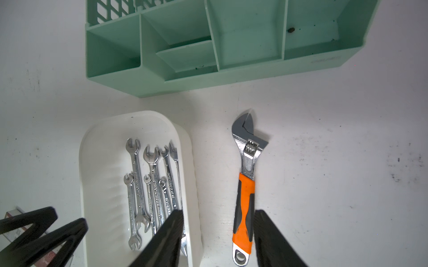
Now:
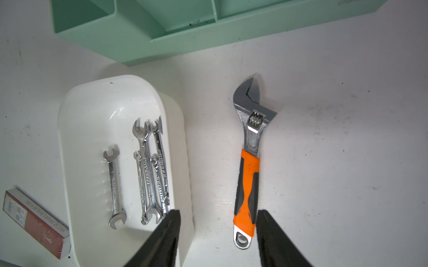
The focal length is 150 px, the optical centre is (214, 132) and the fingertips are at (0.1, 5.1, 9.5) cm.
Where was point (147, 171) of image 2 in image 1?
[156, 193]
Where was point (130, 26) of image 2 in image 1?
[150, 74]
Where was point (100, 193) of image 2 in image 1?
[115, 216]
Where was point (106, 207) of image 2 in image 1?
[120, 229]
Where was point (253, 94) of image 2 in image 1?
[248, 126]
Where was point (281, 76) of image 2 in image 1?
[271, 112]
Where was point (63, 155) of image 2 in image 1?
[84, 180]
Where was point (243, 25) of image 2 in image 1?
[239, 73]
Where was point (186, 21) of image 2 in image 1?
[193, 66]
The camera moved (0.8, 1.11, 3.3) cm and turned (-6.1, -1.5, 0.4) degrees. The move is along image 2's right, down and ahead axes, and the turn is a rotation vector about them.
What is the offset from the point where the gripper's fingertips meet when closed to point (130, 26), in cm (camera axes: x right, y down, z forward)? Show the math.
Same point in image 1: (150, 74)
Lens distortion: small
Corrected for the turn = (150, 74) rotated by (6.1, 1.5, -0.4) degrees = (151, 56)
Disparity in y = 56 - 26 = 30 px
Pixels from centre = 56 - 132 = -76 px
Depth = (focal length * move down - pixels from centre * move ahead) / disparity = (150 * 1.11 - (-76) * 3.3) / 30 = (166.5 - (-250.8)) / 30 = 417.3 / 30 = 13.9 cm
Right of the camera ~ -7.8 cm
Down from the camera ~ -9.2 cm
Offset = (right, down, depth) - fingertips = (-7.8, -9.2, 13.9) - (0.1, 5.1, 9.5) = (-7.9, -14.3, 4.4) cm
Between the fingers? no
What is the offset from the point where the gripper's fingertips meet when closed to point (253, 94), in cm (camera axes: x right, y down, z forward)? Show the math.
Same point in image 1: (248, 126)
Lens distortion: small, but non-square pixels can throw off triangulation
Depth by eye ~ 17.8 cm
Right of the camera ~ 4.6 cm
Down from the camera ~ -4.2 cm
Offset = (right, down, depth) - fingertips = (4.6, -4.2, 17.8) - (0.1, 5.1, 9.5) = (4.5, -9.3, 8.3) cm
Between the fingers? no
